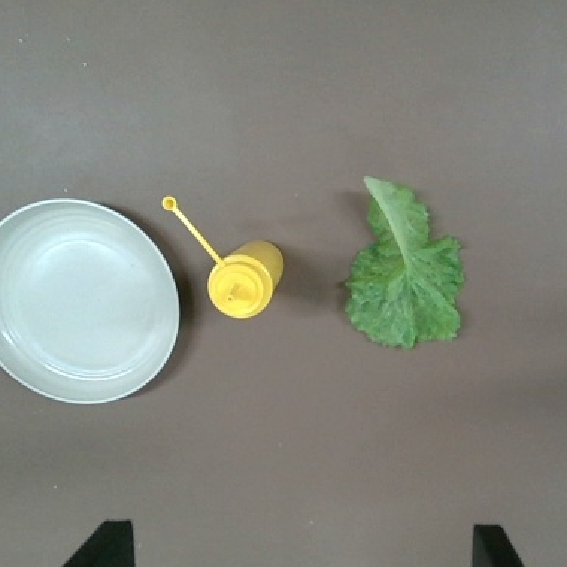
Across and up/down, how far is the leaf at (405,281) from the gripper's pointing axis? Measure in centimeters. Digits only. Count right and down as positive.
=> +6.9, -5.9
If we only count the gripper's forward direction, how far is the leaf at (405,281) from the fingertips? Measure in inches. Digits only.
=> 15.2
